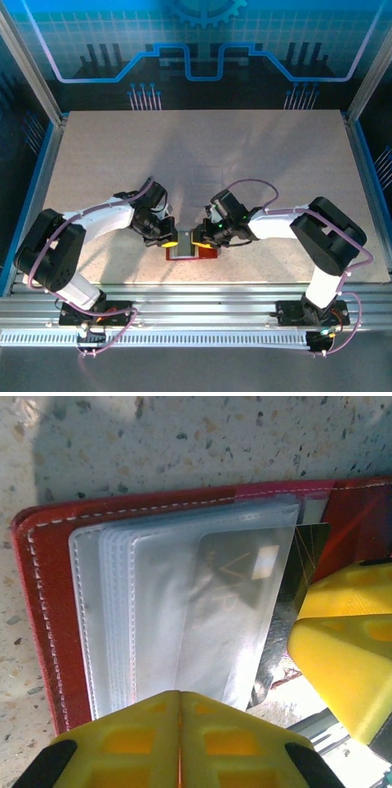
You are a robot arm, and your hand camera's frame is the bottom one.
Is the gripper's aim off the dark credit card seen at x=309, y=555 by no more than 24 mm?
No.
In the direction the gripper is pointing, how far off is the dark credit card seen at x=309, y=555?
Looks like 3.7 cm.
